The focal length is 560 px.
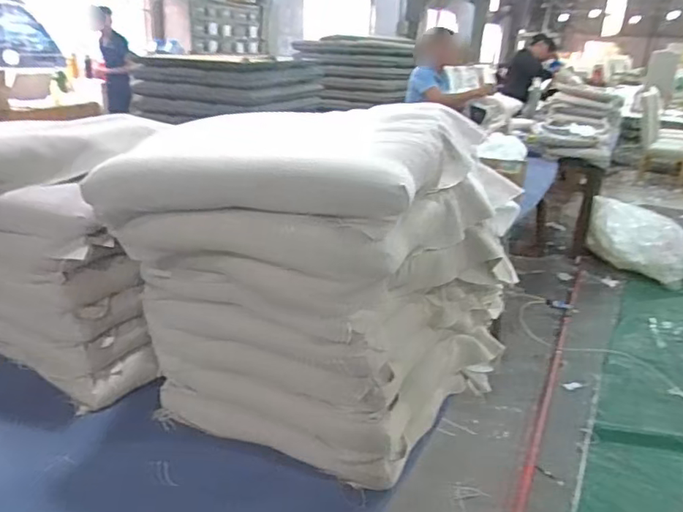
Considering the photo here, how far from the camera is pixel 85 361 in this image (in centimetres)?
99.9

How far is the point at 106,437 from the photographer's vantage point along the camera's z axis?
0.946 meters

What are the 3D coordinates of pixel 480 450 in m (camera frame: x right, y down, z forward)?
(0.542, 0.756, 2.162)

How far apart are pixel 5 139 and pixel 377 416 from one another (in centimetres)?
75.6

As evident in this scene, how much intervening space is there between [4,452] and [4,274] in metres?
0.320

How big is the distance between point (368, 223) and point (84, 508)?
1.973ft

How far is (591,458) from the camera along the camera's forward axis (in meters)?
2.109

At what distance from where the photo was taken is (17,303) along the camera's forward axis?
1059 millimetres

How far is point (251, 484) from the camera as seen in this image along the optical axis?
86.8 cm

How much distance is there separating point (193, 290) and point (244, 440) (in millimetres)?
275

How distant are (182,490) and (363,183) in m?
0.561

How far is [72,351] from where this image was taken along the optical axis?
1.006m

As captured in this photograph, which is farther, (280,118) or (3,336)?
(3,336)

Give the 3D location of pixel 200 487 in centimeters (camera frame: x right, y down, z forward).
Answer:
(-22.1, 36.1, 86.6)

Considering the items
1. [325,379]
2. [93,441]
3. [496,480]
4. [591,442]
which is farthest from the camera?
[591,442]

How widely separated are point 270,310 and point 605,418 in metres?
2.073

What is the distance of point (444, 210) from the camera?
79.8 cm

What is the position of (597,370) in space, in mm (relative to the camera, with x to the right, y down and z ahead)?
(1201, 538, 2609)

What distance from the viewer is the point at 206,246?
770mm

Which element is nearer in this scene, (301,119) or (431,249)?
(431,249)

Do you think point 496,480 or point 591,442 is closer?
point 496,480

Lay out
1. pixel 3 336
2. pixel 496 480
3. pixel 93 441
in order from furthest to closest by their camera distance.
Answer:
pixel 496 480, pixel 3 336, pixel 93 441

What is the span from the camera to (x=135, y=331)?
1063mm
